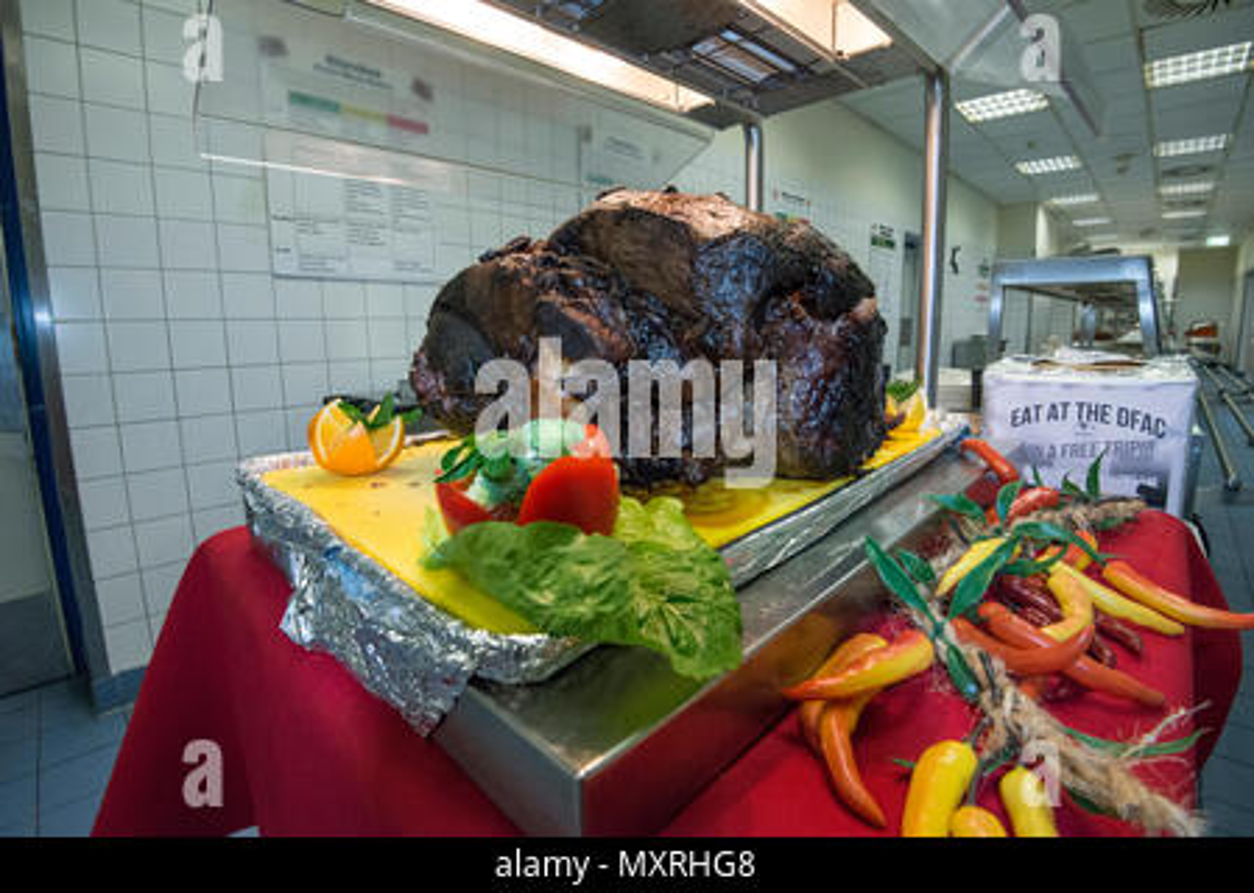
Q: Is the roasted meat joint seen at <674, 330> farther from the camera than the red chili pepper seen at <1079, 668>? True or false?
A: True.
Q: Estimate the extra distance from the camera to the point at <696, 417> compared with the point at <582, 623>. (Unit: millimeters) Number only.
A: 249
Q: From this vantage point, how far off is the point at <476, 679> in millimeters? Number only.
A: 389
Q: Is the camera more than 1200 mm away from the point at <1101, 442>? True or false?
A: False.
